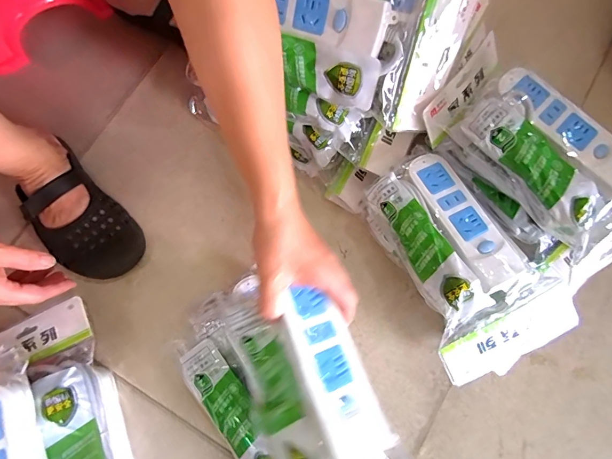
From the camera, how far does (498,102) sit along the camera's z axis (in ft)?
1.269

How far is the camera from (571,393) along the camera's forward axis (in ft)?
1.509

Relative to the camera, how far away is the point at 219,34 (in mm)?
277

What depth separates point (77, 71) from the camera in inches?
22.88

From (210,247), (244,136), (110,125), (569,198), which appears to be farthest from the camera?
(110,125)

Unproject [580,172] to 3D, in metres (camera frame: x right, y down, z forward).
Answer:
(0.278, -0.058, 0.378)

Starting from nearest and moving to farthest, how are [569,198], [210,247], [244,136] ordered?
1. [244,136]
2. [569,198]
3. [210,247]

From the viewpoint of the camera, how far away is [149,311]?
505 millimetres

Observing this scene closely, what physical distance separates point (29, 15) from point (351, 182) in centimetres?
53.1

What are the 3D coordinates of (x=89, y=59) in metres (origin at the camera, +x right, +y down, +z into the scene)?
(-0.328, -0.258, 0.585)

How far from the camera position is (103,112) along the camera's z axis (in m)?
0.576

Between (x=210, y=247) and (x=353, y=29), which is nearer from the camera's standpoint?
(x=353, y=29)

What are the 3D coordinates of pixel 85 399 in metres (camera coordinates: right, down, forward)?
(-0.242, 0.187, 0.423)

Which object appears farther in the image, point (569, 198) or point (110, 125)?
point (110, 125)

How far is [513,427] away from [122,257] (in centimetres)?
53.9

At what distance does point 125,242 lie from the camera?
0.511 metres

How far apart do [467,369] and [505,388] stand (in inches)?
4.07

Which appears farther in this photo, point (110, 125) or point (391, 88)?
point (110, 125)

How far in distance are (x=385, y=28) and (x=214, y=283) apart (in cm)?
36.2

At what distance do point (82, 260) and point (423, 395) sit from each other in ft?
1.546

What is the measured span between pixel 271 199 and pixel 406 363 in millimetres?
298

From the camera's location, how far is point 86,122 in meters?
0.570

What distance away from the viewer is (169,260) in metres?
0.517
